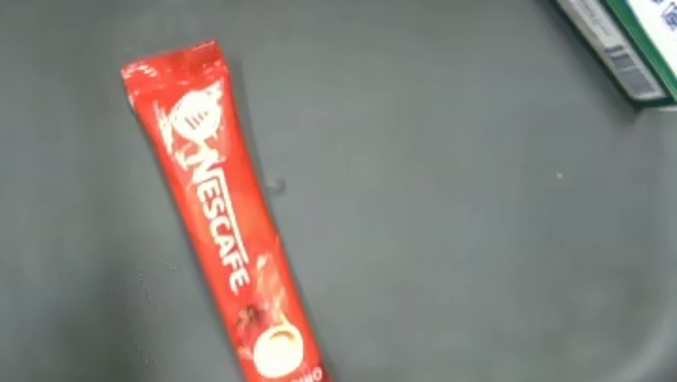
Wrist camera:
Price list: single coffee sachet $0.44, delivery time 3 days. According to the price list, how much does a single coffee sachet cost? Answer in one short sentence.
A single coffee sachet costs $0.44.
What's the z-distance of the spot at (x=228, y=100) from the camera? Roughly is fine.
0.20 metres
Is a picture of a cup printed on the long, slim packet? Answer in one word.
Yes
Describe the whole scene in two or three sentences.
A long red Nescafe sachet lies at an angle on a plain grey surface, left of centre. Part of a green and white box-like item shows in the top right corner. The rest of the surface is mostly empty, apart from a few small marks and specks.
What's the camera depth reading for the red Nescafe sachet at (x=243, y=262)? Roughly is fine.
0.21 metres
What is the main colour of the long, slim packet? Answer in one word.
Red
